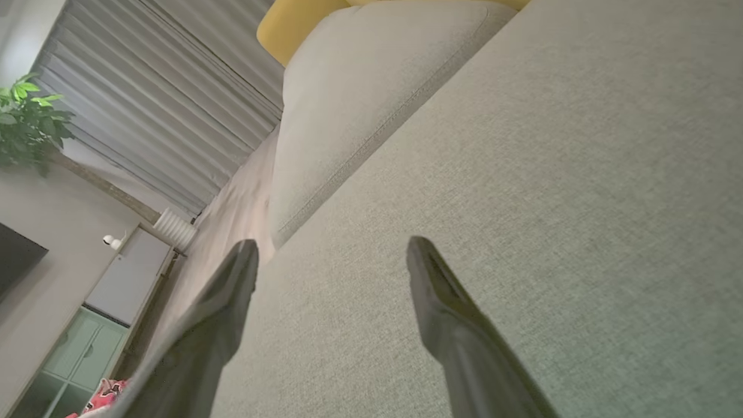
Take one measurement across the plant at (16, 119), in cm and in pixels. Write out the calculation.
True size ≈ 66.2 cm
Opposite edges: (9, 86), (29, 169)
Size in the image = √((29 − 9)² + (169 − 86)²) = 85 px
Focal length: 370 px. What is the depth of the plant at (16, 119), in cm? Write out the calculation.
Distance from the camera = focal length × true size / size in the image = 370 × 66.2 / 85 = 288.2 cm
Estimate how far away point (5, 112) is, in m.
2.689
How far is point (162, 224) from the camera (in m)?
3.384
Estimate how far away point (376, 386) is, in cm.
20.8
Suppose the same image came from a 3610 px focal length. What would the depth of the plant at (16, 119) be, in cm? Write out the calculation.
Distance from the camera = focal length × true size / size in the image = 3610 × 66.2 / 85 = 2811.6 cm
